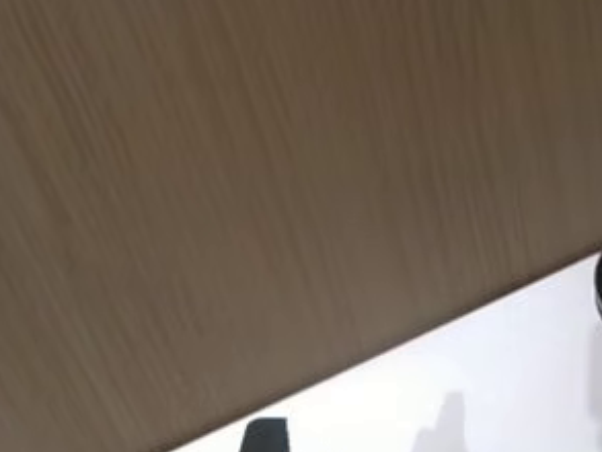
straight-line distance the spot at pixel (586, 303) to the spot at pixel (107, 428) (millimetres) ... 243
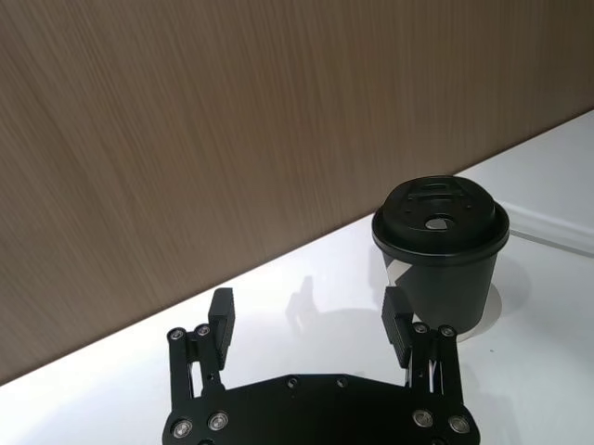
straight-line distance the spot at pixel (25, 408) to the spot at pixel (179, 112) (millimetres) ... 284
